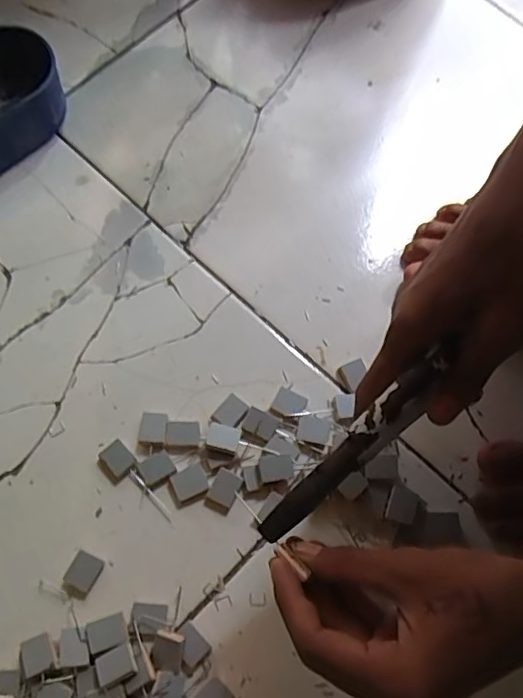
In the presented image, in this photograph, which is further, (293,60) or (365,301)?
(293,60)

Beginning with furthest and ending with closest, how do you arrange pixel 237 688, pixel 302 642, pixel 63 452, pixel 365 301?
pixel 365 301, pixel 63 452, pixel 237 688, pixel 302 642

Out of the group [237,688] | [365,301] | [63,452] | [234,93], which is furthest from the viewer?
[234,93]

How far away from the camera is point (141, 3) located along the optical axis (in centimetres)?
56.6

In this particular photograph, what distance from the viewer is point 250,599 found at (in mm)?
356

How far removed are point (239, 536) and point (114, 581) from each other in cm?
9.2

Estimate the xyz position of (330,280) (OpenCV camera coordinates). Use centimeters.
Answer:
(5.8, -5.4, 46.1)

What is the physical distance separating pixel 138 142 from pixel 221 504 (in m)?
0.326

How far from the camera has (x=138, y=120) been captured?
513 mm

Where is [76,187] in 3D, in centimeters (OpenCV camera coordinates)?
(-15.6, -13.3, 48.2)

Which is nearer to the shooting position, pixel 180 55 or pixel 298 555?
pixel 298 555

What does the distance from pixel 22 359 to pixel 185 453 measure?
151 mm

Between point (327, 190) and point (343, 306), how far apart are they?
0.120 meters

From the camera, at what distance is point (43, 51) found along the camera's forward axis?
1.603 ft

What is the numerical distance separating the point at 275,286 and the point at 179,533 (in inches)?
8.35

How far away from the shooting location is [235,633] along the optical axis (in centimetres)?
34.6

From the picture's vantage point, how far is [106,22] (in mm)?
555

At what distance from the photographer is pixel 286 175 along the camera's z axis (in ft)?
1.668

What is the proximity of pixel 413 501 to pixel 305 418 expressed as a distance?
0.327 feet

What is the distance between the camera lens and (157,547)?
36.7cm

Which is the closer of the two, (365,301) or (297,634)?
(297,634)

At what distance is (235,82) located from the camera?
0.537 metres

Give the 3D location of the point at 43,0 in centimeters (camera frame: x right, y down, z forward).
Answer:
(-20.3, -31.8, 55.5)
